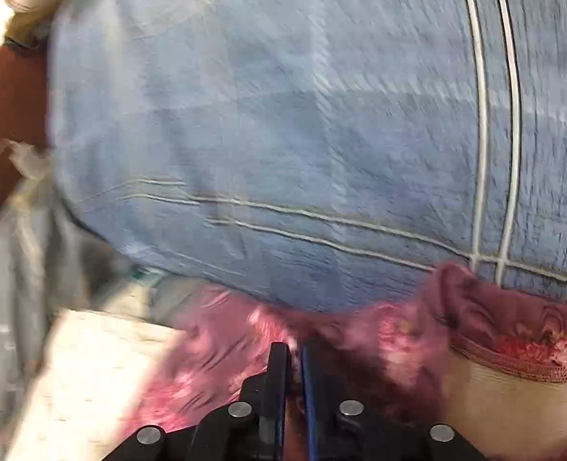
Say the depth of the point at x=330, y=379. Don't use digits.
Eighty-five millimetres.
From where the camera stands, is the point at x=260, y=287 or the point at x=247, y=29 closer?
The point at x=247, y=29.
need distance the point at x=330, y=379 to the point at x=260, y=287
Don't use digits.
One hundred thirty-one millimetres.
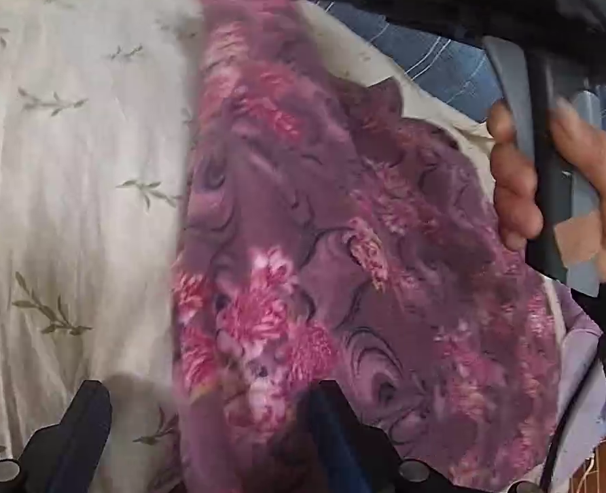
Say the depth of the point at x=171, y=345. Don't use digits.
One hundred twenty-one millimetres.
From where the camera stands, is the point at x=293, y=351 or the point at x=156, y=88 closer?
The point at x=293, y=351.
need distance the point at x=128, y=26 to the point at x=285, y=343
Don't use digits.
One hundred sixty-two millimetres.
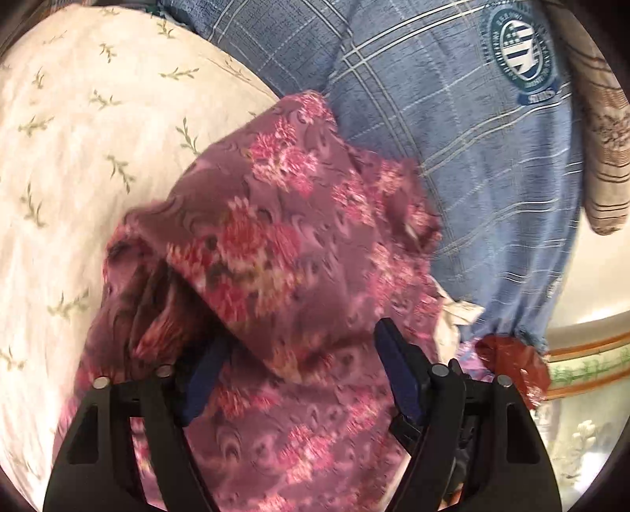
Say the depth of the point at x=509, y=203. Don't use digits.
Two hundred forty millimetres.
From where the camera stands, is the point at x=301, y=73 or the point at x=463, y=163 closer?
The point at x=301, y=73.
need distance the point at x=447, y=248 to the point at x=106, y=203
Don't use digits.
Three hundred forty-nine millimetres.
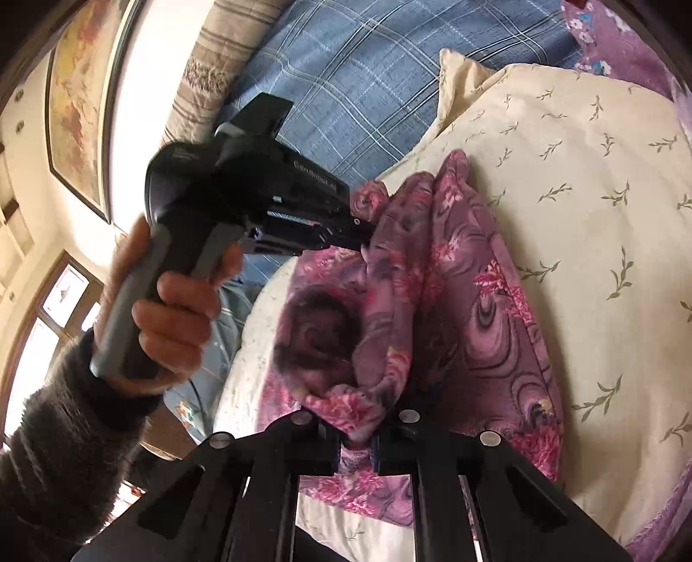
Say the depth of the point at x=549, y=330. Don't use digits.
One hundred four millimetres.
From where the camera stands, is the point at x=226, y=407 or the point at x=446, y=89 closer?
The point at x=446, y=89.
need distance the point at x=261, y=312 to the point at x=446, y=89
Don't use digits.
Five hundred seventy-four millimetres.
